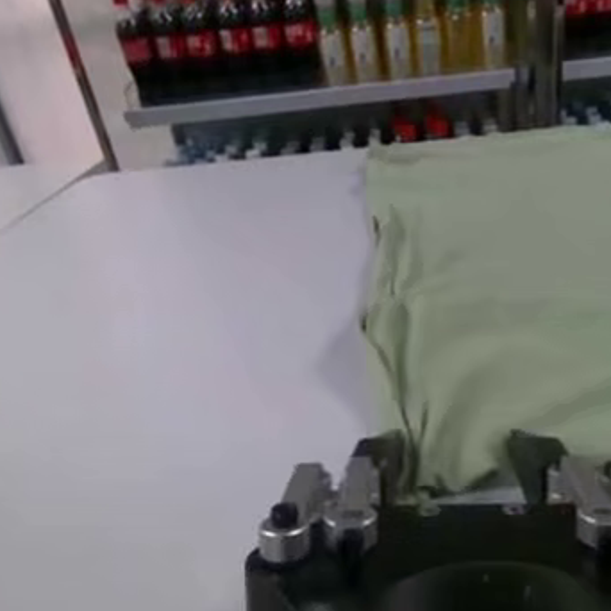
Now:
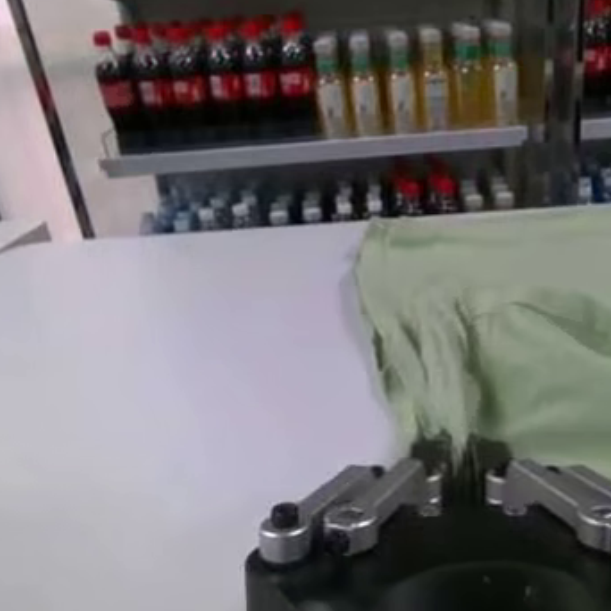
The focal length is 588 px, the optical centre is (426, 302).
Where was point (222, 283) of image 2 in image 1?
[254, 195]
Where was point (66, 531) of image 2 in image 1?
[182, 320]
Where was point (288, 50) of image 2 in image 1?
[291, 3]
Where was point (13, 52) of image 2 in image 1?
[32, 12]
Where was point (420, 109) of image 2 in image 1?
[415, 56]
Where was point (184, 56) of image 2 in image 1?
[196, 11]
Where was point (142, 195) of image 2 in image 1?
[161, 145]
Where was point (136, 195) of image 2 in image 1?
[156, 145]
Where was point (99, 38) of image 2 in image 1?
out of view
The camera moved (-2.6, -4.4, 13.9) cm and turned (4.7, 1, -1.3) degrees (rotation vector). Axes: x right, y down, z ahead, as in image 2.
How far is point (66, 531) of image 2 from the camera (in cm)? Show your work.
Match in image 1: (182, 320)
Lens distortion: small
With the camera's turn undone = (182, 320) rotated by (-4.7, -1, 1.3) degrees = (168, 363)
Shift in y = 363 - 531 = -168 px
Pixels from centre = 363 - 302 = 61 px
Depth = (focal length · move down - pixels from centre · move ahead) / shift = (588 · (-4.4) - 61 · 13.9) / (-168) = (-2587.2 - 847.9) / (-168) = -3435.1 / (-168) = 20.4 cm
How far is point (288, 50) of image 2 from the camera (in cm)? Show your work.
Match in image 1: (291, 3)
Lens distortion: small
With the camera's turn undone = (291, 3) rotated by (-4.7, -1, 1.3) degrees = (291, 57)
Shift in y = 57 - 50 = 7 px, too small to triangulate
Depth by eye ≈ 117.4 cm
